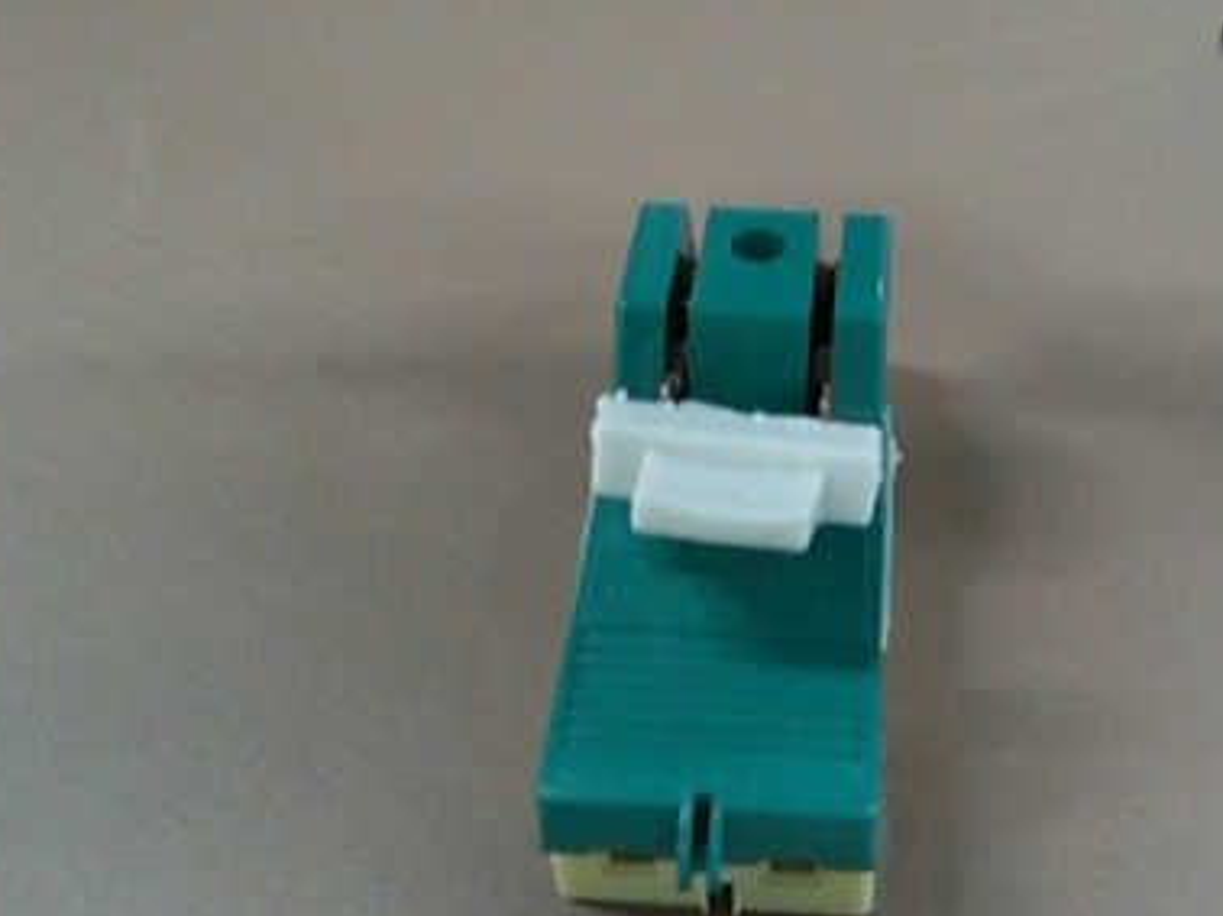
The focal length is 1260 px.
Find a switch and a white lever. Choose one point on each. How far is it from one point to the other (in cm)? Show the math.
Switch: at (726, 645), depth ≈ 16.7 cm
White lever: at (732, 467), depth ≈ 16.1 cm
Difference across the image ≈ 2.3 cm
Depth difference = 16.7 − 16.1 = 0.6 cm
Distance = √(difference across the image² + depth difference²) = √(2.3² + 0.6²) = 2.4 cm
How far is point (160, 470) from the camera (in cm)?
22.9
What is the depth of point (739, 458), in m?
0.16
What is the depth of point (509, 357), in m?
0.25
